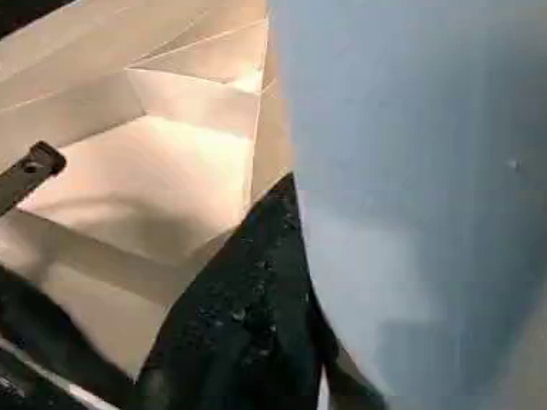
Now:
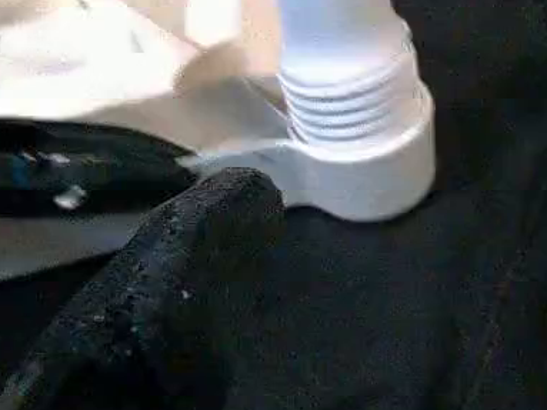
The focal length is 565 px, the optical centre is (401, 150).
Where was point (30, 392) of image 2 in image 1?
on the gripper
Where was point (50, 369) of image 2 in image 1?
on the gripper
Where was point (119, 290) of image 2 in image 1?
on the gripper
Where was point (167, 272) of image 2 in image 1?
on the gripper
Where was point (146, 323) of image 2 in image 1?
on the gripper
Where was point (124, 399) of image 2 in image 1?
on the gripper
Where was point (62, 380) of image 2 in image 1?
on the gripper
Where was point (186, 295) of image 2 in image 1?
on the gripper
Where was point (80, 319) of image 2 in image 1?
on the gripper
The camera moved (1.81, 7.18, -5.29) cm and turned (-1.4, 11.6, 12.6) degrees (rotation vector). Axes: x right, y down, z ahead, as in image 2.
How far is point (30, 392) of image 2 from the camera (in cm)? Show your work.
Match in image 1: it moves with the camera, so can't triangulate
Estimated depth ≈ 5.5 cm
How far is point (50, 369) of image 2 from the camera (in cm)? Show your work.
Match in image 1: it moves with the camera, so can't triangulate
Estimated depth ≈ 5.7 cm
